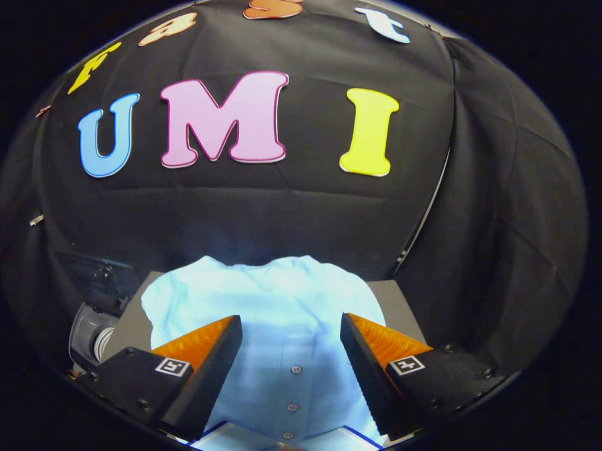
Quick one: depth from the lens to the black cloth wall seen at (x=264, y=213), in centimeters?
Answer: It's 60.5 cm away.
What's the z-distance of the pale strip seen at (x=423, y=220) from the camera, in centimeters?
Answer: Looks like 67.3 cm.
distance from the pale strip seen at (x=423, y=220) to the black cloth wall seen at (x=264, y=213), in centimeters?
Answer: About 57.3 cm apart.
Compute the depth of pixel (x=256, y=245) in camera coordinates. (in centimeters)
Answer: 65.5 cm, roughly.
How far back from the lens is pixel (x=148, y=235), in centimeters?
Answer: Roughly 58.6 cm from the viewpoint.
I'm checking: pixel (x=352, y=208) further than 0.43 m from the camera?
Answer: Yep
